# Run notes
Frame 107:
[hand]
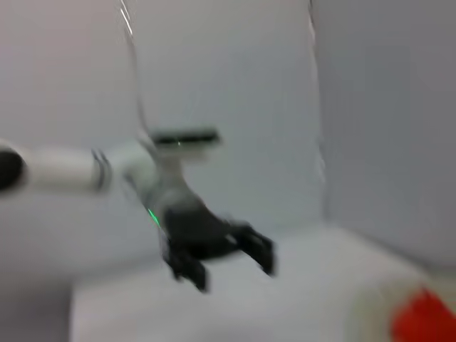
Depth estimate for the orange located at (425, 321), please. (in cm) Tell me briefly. The depth is 51 centimetres.
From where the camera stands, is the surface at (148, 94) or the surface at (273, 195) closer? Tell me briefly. The nearer one is the surface at (148, 94).
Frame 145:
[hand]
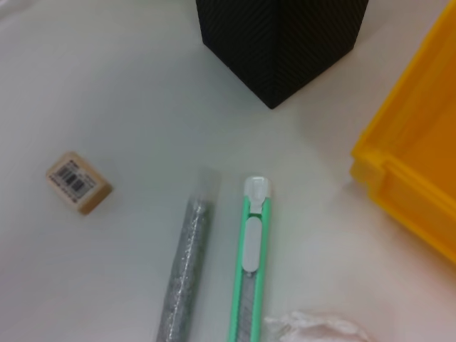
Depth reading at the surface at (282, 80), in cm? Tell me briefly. Roughly 25 centimetres from the viewpoint.
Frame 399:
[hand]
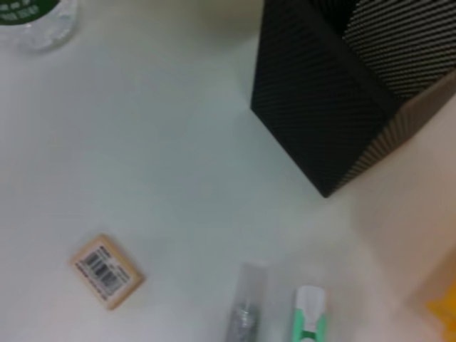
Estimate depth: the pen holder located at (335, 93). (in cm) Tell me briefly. I'd say 17 centimetres.
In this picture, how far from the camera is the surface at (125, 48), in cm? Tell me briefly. It's roughly 27 centimetres from the lens.
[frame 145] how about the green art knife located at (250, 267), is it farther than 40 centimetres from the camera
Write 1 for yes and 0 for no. 0
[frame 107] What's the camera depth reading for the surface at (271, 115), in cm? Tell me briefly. 96 centimetres or so.
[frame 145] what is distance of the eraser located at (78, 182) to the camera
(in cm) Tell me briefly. Somewhere near 25 centimetres.
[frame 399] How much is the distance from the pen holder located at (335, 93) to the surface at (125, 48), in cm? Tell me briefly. About 16 centimetres, straight-line.
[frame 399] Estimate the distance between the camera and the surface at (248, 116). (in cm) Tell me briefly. Roughly 26 centimetres from the viewpoint.
